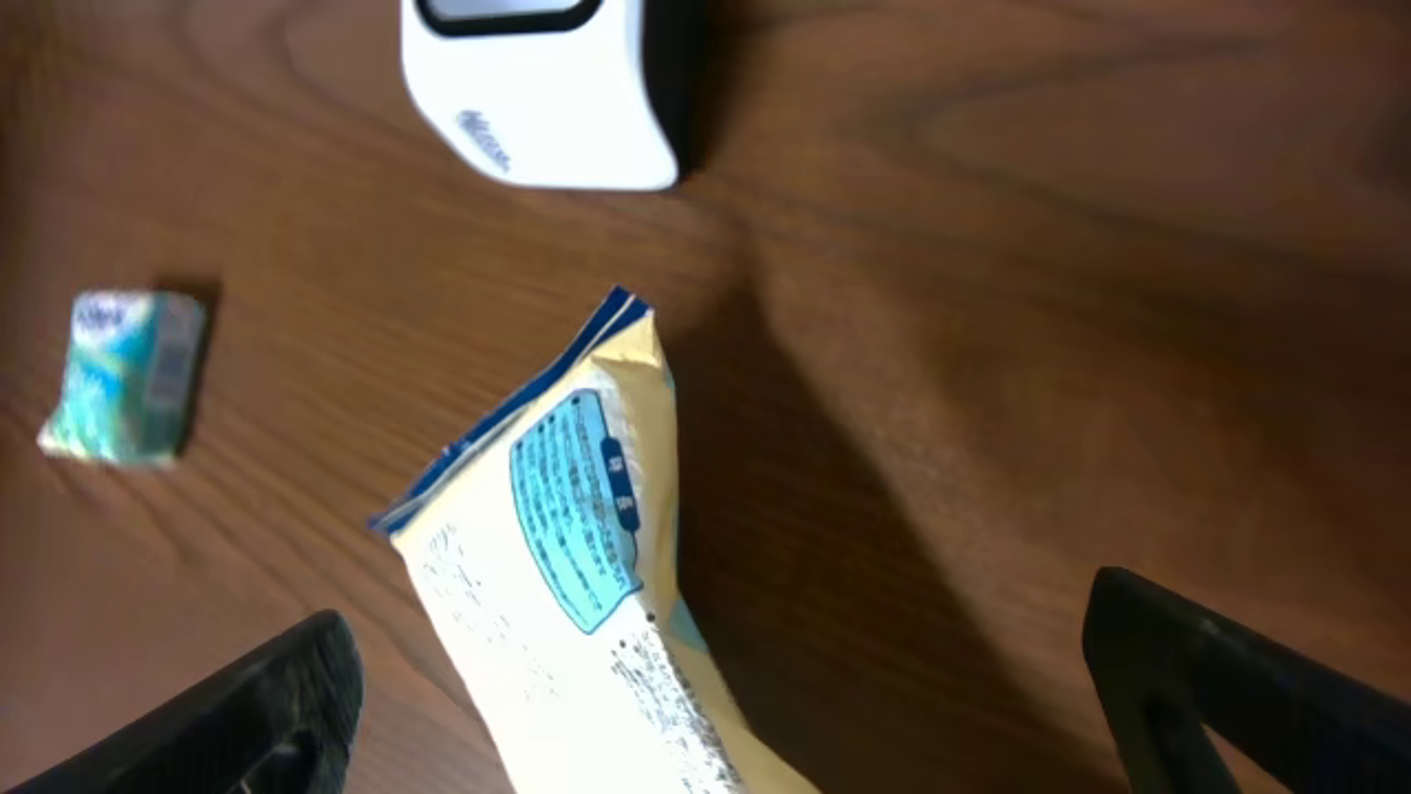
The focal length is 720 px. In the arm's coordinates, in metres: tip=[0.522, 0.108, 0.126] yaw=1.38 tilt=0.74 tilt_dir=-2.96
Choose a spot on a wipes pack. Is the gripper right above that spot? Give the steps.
Wipes pack: at (532, 526)
Spot straight below the gripper: (836, 612)
Error right in the picture ≈ -0.062 m
Error up in the picture ≈ 0.023 m
Picture right, in the arm's axes = (cos(yaw), sin(yaw)) = (cos(1.38), sin(1.38)) = (0.190, 0.982)
Picture up, in the arm's axes = (-sin(yaw), cos(yaw)) = (-0.982, 0.190)
Move = error right · picture right + error up · picture up = -0.062 · (0.190, 0.982) + 0.023 · (-0.982, 0.190) = (-0.034, -0.057) m
Target = tip + move = (0.522, 0.108) + (-0.034, -0.057) = (0.488, 0.051) m
Distance to move = √((-0.034)² + (-0.057)²) = 0.066 m
Lined up (within 0.02 m)? 0.066 ≥ 0.02, so no
